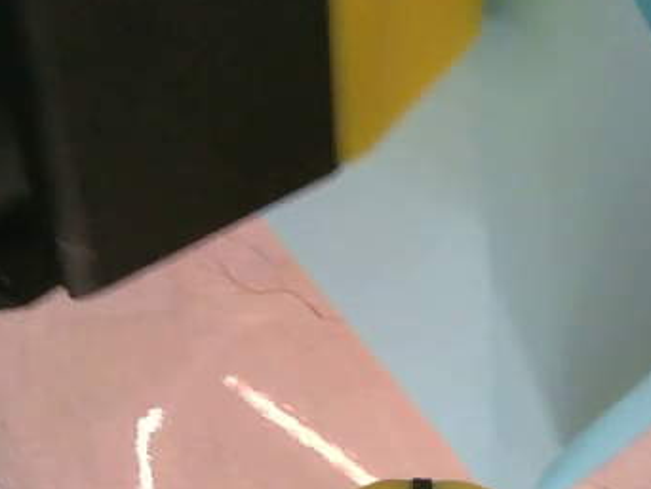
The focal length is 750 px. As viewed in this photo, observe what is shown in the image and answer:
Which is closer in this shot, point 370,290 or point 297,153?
point 297,153

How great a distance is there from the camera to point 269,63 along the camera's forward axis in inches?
3.37

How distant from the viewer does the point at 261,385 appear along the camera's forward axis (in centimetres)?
18.1

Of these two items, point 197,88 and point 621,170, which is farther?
point 621,170

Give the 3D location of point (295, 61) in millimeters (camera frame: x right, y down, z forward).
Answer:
(-3, -21, 86)

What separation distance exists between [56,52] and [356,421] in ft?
0.353

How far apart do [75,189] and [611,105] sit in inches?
3.05

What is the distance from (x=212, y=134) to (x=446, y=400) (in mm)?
81

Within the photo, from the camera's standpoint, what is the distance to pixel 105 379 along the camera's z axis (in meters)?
0.227

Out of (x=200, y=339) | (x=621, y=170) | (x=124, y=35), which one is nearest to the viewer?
(x=124, y=35)

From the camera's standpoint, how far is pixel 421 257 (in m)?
0.142

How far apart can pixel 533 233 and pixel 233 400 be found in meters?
0.096

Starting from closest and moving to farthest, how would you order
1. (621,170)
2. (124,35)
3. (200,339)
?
(124,35) < (621,170) < (200,339)

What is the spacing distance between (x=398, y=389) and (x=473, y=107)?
0.060 m

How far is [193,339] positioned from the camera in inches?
7.66

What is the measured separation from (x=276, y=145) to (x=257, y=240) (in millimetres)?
82

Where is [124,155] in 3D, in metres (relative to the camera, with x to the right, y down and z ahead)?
(-0.022, -0.010, 0.085)

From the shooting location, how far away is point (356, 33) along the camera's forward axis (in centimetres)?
8.8

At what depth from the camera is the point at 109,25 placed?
7.9 cm

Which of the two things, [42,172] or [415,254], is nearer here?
[42,172]

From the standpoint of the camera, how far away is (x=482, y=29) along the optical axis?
0.123 m

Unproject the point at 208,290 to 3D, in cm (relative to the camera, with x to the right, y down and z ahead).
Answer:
(-2.8, 1.1, 18.6)

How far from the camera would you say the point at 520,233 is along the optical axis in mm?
127
